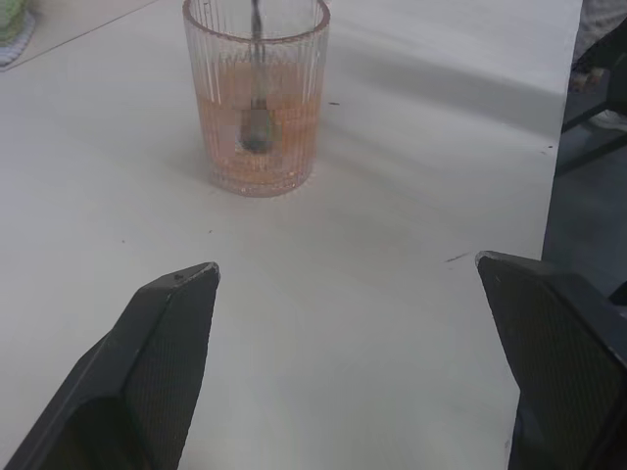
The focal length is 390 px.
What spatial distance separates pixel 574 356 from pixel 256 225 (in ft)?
0.559

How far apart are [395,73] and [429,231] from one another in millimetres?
171

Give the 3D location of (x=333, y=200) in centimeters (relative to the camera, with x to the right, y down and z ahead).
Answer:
(1.1, -2.1, 23.2)

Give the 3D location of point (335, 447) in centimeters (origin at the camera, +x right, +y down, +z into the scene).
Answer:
(0.8, 8.2, 14.8)

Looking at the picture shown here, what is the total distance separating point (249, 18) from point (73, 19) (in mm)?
244

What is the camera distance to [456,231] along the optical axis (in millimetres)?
222

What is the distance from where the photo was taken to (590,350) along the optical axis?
0.204ft

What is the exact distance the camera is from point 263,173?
21.5cm

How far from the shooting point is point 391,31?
375 millimetres

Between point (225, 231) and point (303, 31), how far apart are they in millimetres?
112

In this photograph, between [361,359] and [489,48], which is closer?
[361,359]

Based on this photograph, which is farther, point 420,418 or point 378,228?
point 378,228

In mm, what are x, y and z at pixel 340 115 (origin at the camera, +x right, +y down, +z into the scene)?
(18, -88, 284)

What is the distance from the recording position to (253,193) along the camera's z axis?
0.224 metres

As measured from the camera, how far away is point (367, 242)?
0.700 feet

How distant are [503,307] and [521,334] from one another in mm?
10

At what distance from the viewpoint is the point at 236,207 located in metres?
0.223

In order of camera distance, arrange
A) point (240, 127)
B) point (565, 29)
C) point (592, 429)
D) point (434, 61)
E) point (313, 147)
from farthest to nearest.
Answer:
1. point (565, 29)
2. point (434, 61)
3. point (313, 147)
4. point (240, 127)
5. point (592, 429)

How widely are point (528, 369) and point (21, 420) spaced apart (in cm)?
17.7

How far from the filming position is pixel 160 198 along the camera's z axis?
0.222 meters

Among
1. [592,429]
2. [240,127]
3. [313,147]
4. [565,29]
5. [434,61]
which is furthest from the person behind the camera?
[565,29]

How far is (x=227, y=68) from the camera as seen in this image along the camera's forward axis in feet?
0.548

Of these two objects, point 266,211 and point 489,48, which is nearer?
point 266,211
